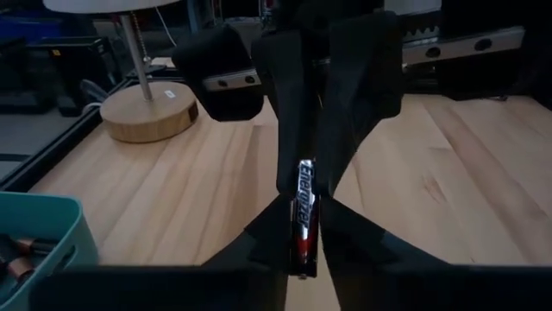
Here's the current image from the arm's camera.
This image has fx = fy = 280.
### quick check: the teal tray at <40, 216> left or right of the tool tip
Left

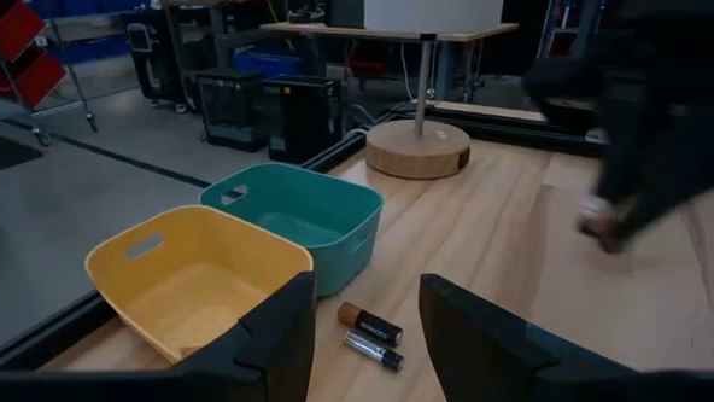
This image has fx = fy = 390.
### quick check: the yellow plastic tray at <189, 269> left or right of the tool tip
Left

